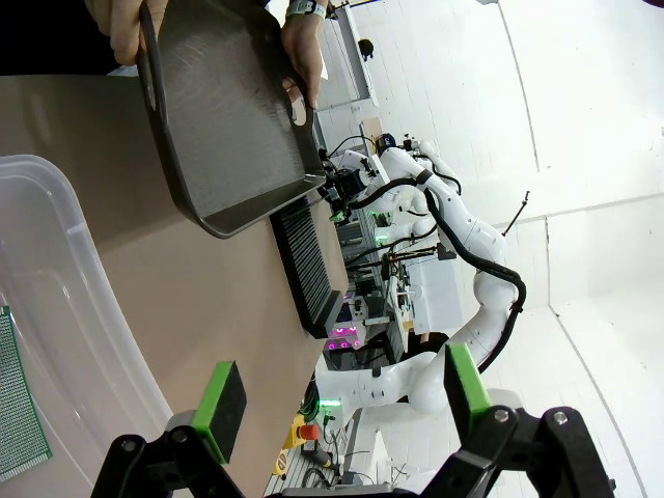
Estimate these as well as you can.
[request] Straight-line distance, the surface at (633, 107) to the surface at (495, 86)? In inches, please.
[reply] My estimate is 74.2 inches.
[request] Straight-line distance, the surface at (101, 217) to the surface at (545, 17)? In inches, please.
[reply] My estimate is 185.6 inches.
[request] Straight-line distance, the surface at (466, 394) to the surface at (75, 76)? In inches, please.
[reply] My estimate is 16.1 inches.
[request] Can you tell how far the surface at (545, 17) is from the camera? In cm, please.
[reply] The surface at (545, 17) sits about 317.4 centimetres away.
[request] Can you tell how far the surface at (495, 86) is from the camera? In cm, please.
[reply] Somewhere near 362.3 centimetres.
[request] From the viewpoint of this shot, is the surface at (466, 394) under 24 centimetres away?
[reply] Yep
